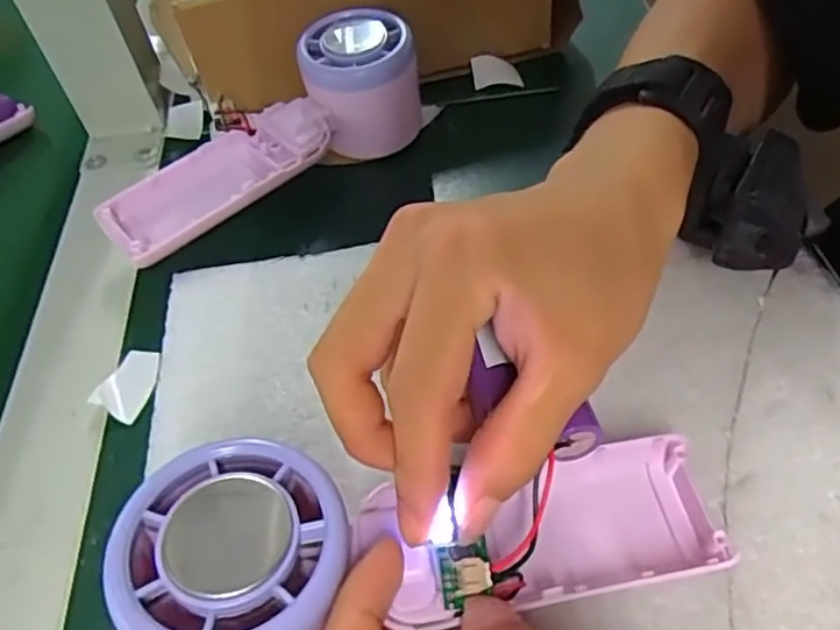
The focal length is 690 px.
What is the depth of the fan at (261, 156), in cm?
33.6
